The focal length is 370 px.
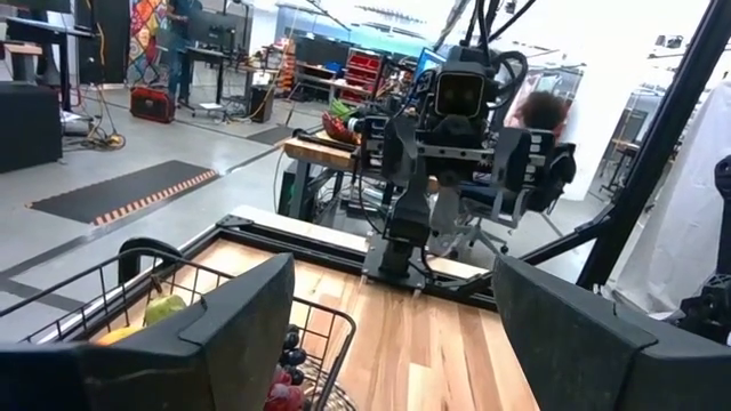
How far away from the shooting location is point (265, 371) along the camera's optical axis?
83 millimetres

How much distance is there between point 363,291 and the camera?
0.69 meters

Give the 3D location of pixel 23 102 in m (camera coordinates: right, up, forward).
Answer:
(-2.370, 0.729, 2.518)

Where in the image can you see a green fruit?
(163, 308)

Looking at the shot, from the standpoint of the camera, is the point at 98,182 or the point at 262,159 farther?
the point at 262,159

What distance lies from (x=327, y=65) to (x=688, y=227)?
4236 mm

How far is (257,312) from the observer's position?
7.6 cm

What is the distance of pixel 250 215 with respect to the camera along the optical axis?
83.8 centimetres

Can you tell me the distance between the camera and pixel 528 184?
1.204 ft

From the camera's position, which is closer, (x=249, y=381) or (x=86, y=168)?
(x=249, y=381)

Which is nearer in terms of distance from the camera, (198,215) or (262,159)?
(198,215)

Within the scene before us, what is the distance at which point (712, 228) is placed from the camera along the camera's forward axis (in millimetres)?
2420

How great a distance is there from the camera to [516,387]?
542 mm

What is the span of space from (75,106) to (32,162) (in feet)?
4.00

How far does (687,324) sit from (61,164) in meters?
3.70

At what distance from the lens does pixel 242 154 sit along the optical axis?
4.10 metres

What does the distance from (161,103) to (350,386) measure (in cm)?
496.0

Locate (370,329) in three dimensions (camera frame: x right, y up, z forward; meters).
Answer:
(0.005, -0.195, 0.593)
